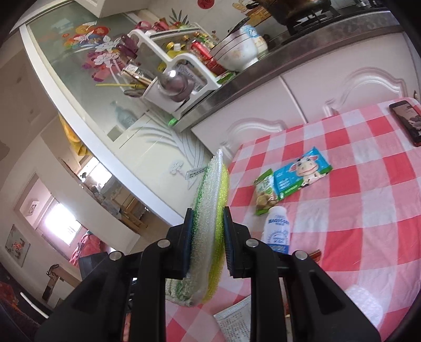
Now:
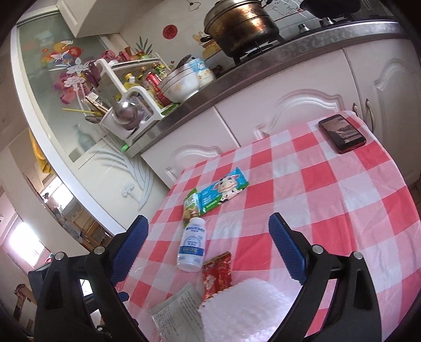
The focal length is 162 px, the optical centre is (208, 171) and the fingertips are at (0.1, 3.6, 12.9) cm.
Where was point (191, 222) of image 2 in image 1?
[272, 213]
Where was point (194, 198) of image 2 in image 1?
[270, 181]
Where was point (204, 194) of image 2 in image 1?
[278, 175]
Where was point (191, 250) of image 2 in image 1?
[278, 249]
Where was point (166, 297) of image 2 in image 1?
[237, 300]
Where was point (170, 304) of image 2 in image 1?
[243, 309]
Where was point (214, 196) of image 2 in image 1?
[294, 180]
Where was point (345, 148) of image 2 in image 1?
[419, 141]
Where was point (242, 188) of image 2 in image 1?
[326, 172]
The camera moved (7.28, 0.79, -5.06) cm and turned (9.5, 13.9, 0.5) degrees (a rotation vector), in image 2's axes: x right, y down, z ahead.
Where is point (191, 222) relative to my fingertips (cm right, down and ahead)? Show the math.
Same point in image 1: (272, 213)
Lens distortion: too large to triangulate
Depth by eye: about 27.2 cm
Right of the camera: about -3.0 cm
Down from the camera: about 9.0 cm
From the fingertips = (right, down, depth) - fingertips = (-3.0, 9.0, 27.2) - (0.1, 3.6, 12.9) = (-3.1, 5.4, 14.3) cm
Between the fingers? no
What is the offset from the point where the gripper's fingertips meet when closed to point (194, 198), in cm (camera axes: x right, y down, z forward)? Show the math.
Same point in image 1: (270, 181)
Lens distortion: too large to triangulate
Depth by eye: about 33.9 cm
Right of the camera = (x - centre x) * depth / focal length = (194 - 208) * 33.9 / 162 = -2.9 cm
Down from the camera = (y - centre y) * depth / focal length = (198 - 171) * 33.9 / 162 = 5.6 cm
From the fingertips = (right, down, depth) - fingertips = (-2.9, 5.6, 33.9) - (0.1, 3.6, 12.9) = (-3.0, 2.0, 21.0) cm
Between the fingers? no
